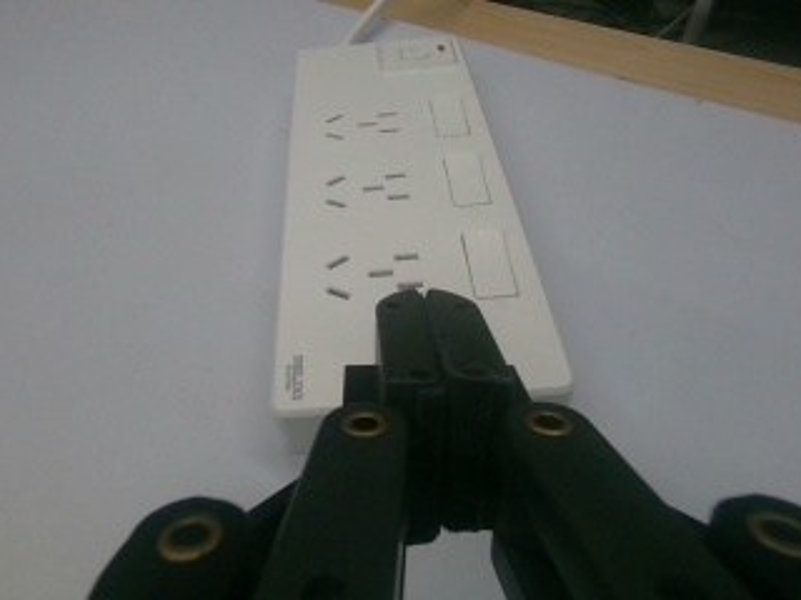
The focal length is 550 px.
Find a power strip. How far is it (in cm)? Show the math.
Pixel: (401, 213)
Edge pixels: (283, 255), (514, 208)
Size in pixels = √((514 − 283)² + (255 − 208)²) = 236 px
Real size ≈ 8.4 cm
Distance = focal length × real size ÷ size in pixels = 550 × 8.4 ÷ 236 = 19.6 cm
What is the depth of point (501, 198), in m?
0.199
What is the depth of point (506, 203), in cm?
19.7
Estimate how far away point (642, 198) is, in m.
0.230
